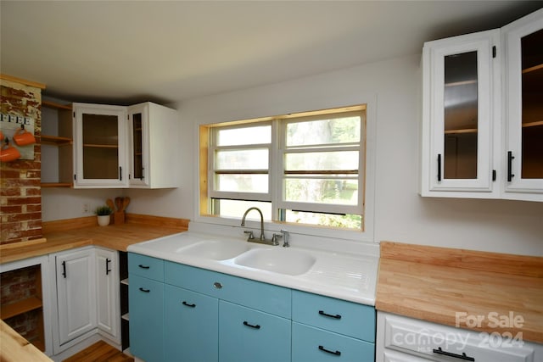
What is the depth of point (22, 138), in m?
1.830
